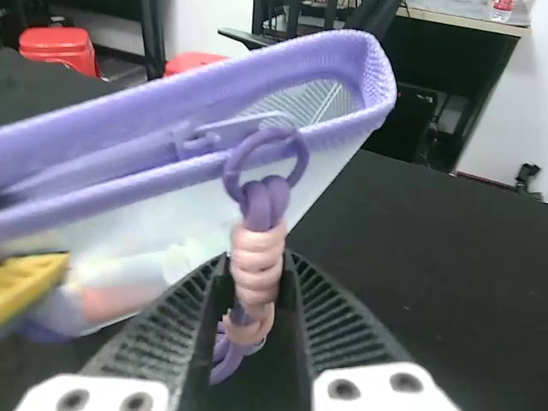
Operator: I'd like the distance from the camera to the surface at (9, 366). Answer in cm. Return JSON.
Robot: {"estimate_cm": 20.9}
Operator: I'd like the distance from the camera to the surface at (510, 288). Answer in cm. Return JSON.
Robot: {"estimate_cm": 28.9}
Operator: I'd like the distance from the camera to the surface at (338, 193). Answer in cm. Return JSON.
Robot: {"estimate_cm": 35.1}
Operator: I'd like the distance from the camera to the surface at (455, 367). Answer in cm. Return JSON.
Robot: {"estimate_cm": 23.6}
Operator: I'd like the distance from the camera to the surface at (244, 342). Answer in cm. Return JSON.
Robot: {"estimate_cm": 13.4}
Operator: I'd like the distance from the camera to the surface at (425, 323). Answer in cm. Return JSON.
Robot: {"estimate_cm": 25.8}
Operator: How much distance separates the camera from the surface at (385, 195), in cm? Return JSON.
Robot: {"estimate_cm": 35.7}
